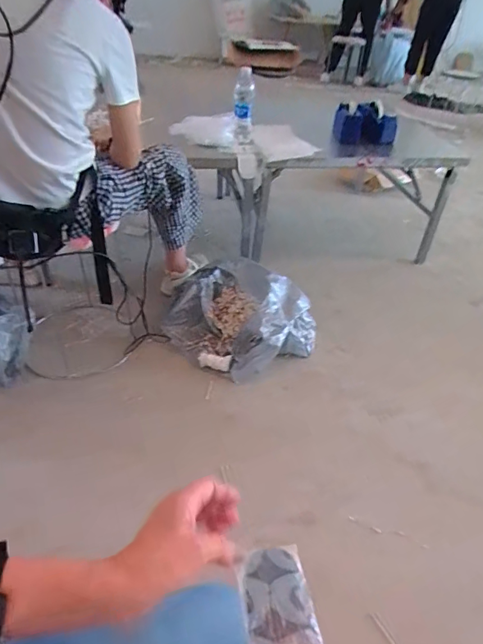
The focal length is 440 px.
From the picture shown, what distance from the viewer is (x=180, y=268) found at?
61.80 inches

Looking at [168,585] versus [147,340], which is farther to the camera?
[147,340]

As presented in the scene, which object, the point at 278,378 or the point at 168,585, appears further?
the point at 278,378

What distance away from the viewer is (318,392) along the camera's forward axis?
1.270m

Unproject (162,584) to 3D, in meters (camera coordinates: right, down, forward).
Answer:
(-0.061, 0.203, 0.342)

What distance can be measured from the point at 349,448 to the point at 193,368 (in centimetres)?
50.6

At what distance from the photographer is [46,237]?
987 millimetres

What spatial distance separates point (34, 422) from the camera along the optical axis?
1154 mm

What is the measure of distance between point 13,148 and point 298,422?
901 mm

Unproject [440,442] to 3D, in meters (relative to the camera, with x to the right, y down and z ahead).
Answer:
(0.515, 0.313, 1.152)

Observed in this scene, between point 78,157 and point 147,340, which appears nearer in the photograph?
point 78,157

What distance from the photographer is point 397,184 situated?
2309 mm

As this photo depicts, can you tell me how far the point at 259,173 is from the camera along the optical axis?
140.9cm

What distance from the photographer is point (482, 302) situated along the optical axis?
1.650 metres

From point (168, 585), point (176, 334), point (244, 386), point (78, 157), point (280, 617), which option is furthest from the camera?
point (176, 334)

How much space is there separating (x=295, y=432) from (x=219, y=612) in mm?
719

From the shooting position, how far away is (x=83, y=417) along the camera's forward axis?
1196 millimetres

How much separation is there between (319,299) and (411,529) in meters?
0.916

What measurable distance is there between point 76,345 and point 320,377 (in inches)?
29.20

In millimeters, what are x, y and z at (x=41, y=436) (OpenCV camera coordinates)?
(-510, 292, 1133)

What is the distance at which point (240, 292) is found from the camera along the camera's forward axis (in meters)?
1.483

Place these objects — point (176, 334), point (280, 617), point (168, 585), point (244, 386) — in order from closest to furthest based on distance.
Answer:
point (168, 585), point (280, 617), point (244, 386), point (176, 334)

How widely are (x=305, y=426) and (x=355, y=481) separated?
7.12 inches
